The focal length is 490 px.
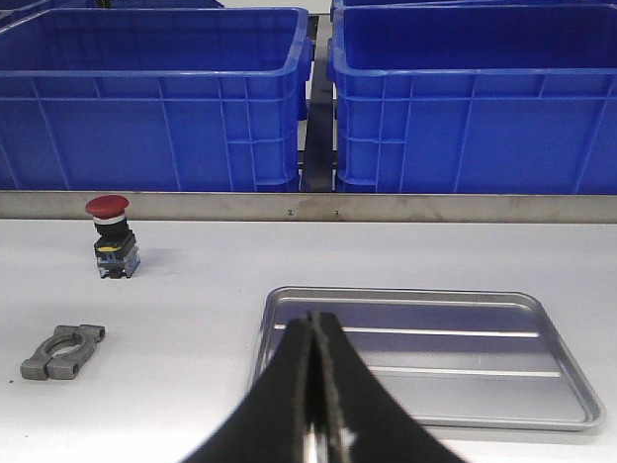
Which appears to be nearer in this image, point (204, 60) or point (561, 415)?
point (561, 415)

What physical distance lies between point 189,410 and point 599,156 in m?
0.50

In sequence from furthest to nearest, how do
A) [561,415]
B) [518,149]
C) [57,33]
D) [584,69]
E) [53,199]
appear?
[57,33] > [53,199] > [518,149] > [584,69] > [561,415]

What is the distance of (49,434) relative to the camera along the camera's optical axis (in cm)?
32.1

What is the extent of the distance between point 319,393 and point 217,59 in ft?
2.58

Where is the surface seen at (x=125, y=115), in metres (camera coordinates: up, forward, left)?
(0.130, 0.541, 0.204)

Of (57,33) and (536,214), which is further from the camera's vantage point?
(57,33)

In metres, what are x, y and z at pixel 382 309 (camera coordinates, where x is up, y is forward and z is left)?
(-0.069, 0.433, -0.065)

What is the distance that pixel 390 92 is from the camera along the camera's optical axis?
0.51 metres

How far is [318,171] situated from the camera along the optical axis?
62.8 centimetres

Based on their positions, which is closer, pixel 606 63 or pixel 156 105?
pixel 156 105

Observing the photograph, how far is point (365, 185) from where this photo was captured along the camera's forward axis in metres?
0.58

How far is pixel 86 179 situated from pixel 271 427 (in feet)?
1.95

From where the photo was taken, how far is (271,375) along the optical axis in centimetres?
8.7

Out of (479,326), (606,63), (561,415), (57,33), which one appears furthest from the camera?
(57,33)

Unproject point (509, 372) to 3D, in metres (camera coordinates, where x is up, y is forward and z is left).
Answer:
(-0.103, 0.363, -0.147)

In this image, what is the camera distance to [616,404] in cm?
33.8

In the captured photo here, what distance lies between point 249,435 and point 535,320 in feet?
1.31

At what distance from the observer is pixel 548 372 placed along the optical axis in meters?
0.36

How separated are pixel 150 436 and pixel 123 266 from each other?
0.665ft

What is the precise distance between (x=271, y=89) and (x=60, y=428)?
36.0cm

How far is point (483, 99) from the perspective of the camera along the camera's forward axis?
0.51m

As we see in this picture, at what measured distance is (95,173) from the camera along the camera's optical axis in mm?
590
